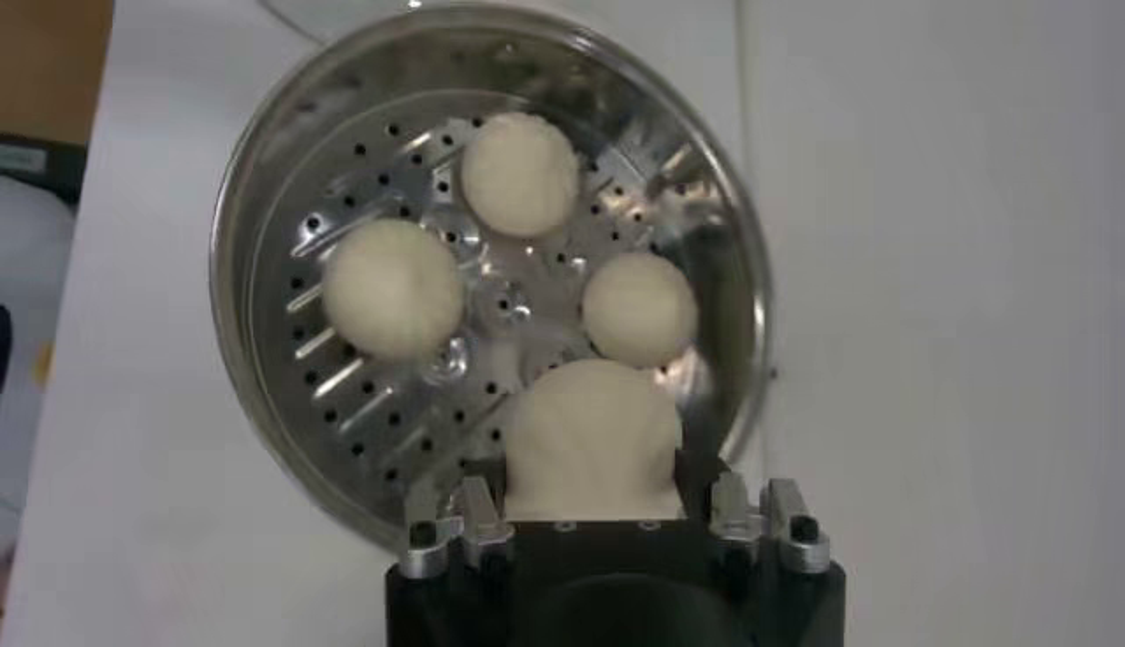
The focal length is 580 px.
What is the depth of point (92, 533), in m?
0.386
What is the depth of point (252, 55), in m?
0.481
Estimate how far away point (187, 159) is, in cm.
45.1
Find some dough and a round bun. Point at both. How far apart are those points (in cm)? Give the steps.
Dough: pixel (521, 162), depth ≈ 33.2 cm
Round bun: pixel (638, 299), depth ≈ 34.9 cm
Difference in the image plane ≈ 10.4 cm
Depth difference = 34.9 - 33.2 = 1.7 cm
Straight-line distance = √(difference in the image plane² + depth difference²) = √(10.4² + 1.7²) = 10.5 cm
